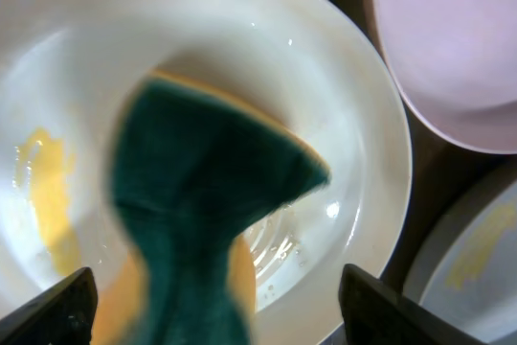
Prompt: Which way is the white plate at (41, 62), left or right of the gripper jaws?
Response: left

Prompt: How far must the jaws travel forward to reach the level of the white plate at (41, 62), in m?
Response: 0.03

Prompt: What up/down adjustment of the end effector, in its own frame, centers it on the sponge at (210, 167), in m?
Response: up: 0.03

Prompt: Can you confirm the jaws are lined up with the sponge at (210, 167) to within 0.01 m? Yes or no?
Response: No

